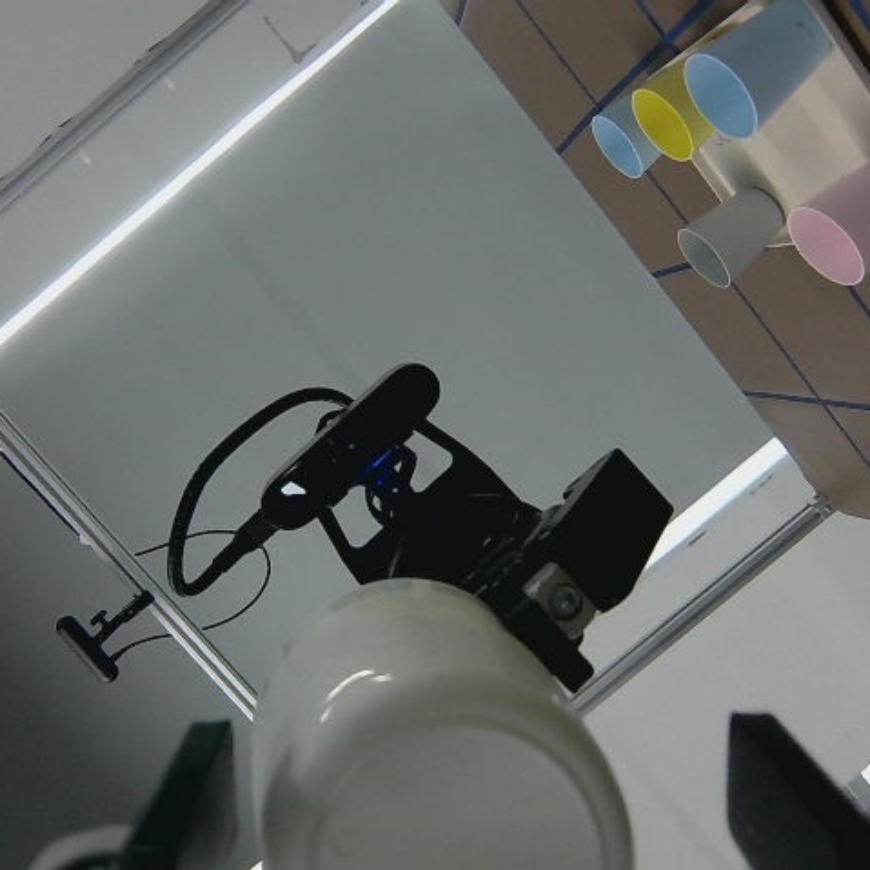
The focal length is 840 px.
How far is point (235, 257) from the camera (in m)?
2.41
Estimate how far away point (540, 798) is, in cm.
12.1
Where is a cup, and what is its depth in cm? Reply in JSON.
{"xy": [731, 235], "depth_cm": 84.2}
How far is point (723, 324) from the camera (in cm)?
120.3
